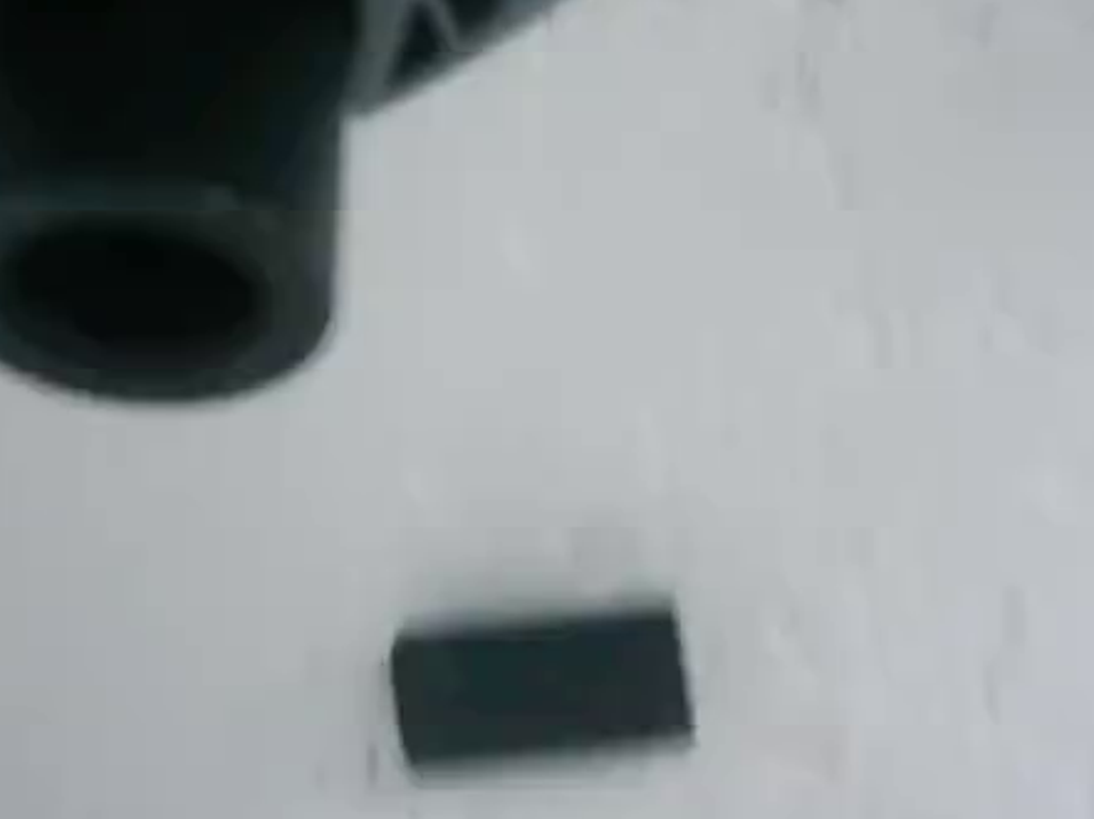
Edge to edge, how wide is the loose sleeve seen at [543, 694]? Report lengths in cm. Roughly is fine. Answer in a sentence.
Side to side, the width of the loose sleeve seen at [543, 694] is about 3 cm.
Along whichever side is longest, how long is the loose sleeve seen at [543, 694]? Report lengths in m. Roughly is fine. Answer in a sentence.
Lengthwise, the loose sleeve seen at [543, 694] comes in at around 0.07 m.
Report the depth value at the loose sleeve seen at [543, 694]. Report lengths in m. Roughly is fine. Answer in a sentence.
The camera is separated from the loose sleeve seen at [543, 694] by 0.26 m.
